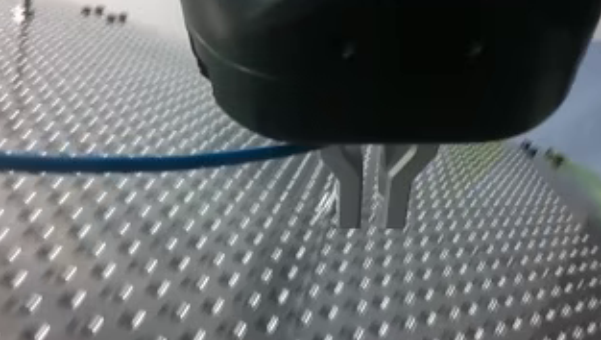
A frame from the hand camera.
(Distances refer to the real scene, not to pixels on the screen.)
point (298, 202) to point (315, 162) dist	8 centimeters
closer one (point (192, 252), point (22, 60))	point (192, 252)
point (315, 162) z distance from camera	39 centimeters
depth of point (177, 83)	49 centimeters
which farther point (164, 289) vs point (298, 202)	point (298, 202)
point (302, 241) depth	27 centimeters
direct distance point (192, 252)–point (164, 289)	3 centimeters
